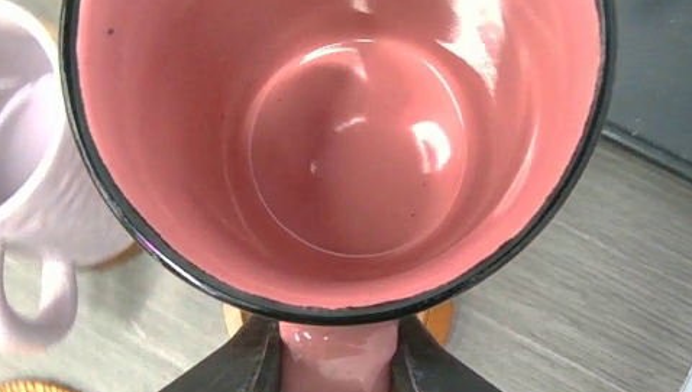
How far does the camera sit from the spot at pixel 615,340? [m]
~0.287 m.
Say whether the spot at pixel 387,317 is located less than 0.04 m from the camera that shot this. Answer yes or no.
No.
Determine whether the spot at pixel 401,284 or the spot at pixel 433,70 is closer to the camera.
The spot at pixel 401,284.
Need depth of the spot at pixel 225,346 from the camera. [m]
~0.108 m.
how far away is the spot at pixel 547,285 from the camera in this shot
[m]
~0.294 m.
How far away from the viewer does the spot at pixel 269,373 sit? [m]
~0.099 m.
